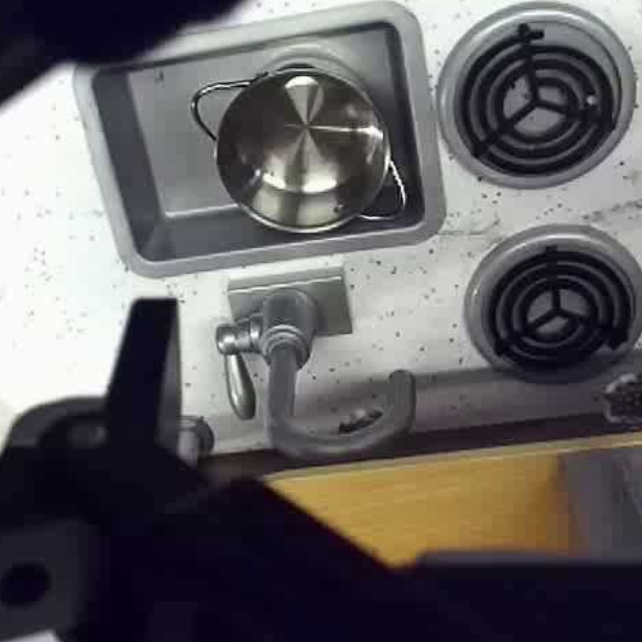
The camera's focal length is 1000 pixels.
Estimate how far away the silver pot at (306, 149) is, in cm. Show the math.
True span ≈ 13.2 cm
Edges: (218, 172), (386, 131)
Span in the image = √((386 - 218)² + (172 - 131)²) = 173 px
Distance = focal length · true span / span in the image = 1000 · 13.2 / 173 = 76.3 cm
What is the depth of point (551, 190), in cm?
72.6
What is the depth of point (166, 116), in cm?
76.8
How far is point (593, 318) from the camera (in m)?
0.751
